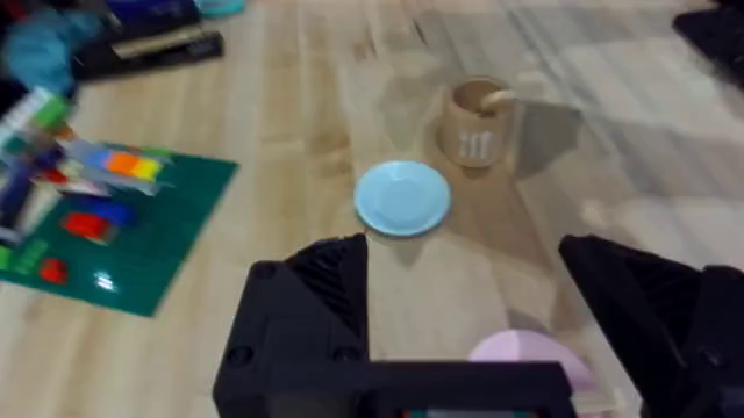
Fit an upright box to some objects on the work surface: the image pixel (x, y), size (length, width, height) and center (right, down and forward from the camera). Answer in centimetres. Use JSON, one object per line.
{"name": "brown cup", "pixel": [479, 112], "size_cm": [6.1, 5.6, 5.8], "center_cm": [9.0, -7.3, 37.3]}

